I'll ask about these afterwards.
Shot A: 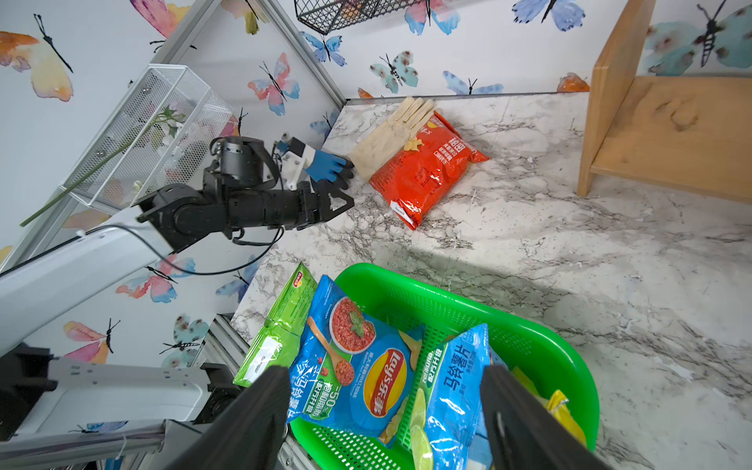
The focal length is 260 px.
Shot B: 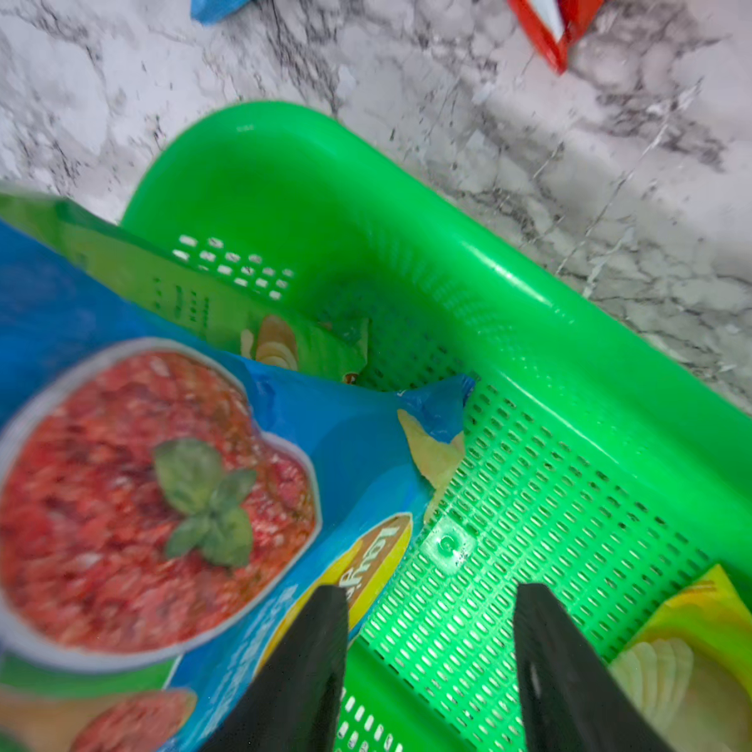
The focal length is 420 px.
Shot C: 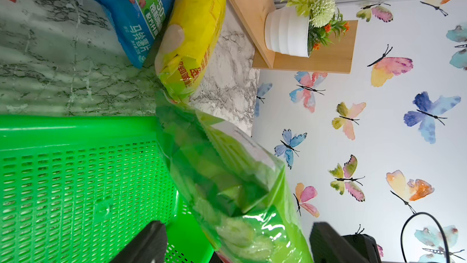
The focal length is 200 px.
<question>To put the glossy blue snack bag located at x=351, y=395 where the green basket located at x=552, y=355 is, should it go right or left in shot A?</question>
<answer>right</answer>
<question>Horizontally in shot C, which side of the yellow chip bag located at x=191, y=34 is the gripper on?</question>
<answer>right</answer>
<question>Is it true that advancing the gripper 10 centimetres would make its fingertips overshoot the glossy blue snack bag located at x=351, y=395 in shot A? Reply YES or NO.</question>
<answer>NO</answer>
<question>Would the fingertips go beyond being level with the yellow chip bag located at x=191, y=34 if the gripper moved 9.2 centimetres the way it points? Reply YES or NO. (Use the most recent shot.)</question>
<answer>NO</answer>
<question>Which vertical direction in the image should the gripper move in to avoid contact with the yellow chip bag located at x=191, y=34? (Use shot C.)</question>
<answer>down</answer>
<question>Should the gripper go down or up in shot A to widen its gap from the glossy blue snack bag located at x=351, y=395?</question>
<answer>up</answer>
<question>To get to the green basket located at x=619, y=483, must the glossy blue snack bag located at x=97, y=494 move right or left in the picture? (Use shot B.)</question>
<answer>right</answer>
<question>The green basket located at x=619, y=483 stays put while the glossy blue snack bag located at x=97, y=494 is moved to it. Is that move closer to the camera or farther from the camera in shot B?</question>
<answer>farther</answer>
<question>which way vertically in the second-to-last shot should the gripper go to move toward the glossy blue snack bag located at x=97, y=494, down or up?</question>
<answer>up</answer>
